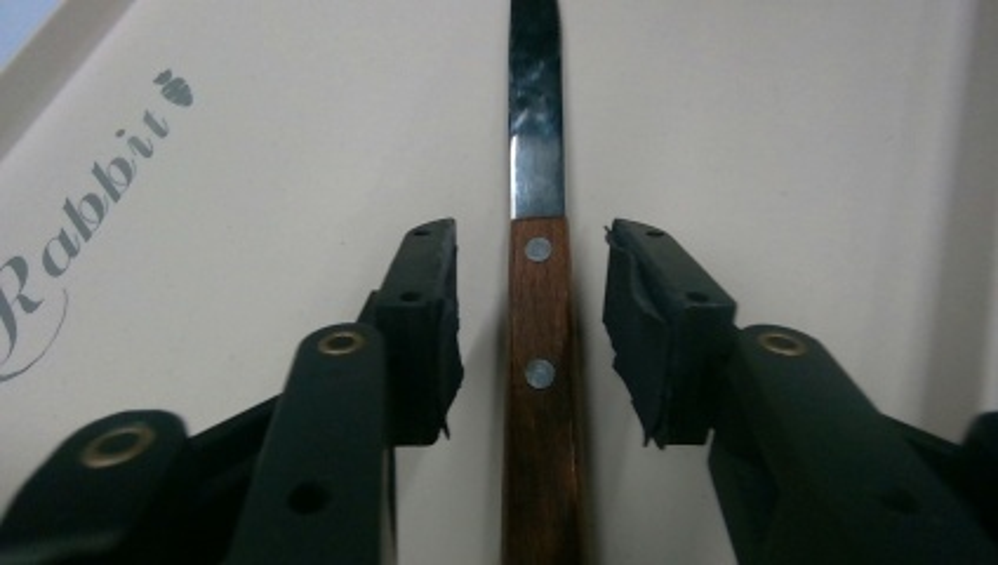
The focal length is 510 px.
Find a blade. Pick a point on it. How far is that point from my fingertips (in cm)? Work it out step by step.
Where the fingertips would meet: at (544, 291), depth ≈ 11.2 cm
Blade: at (535, 34), depth ≈ 14.4 cm
Forward = object depth - fingertip depth = 14.4 - 11.2 = 3.2 cm
Right of the fingertips ≈ 0.0 cm
Down from the fingertips ≈ -7.2 cm
Straight-line distance = √(forward² + right² + down²) = √(3.2² + 0.0² + (-7.2)²) = 7.9 cm
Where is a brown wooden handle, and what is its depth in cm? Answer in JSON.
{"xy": [542, 474], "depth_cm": 8.8}
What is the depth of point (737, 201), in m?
0.121
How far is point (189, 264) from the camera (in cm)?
13.6
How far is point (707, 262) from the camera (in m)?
0.117
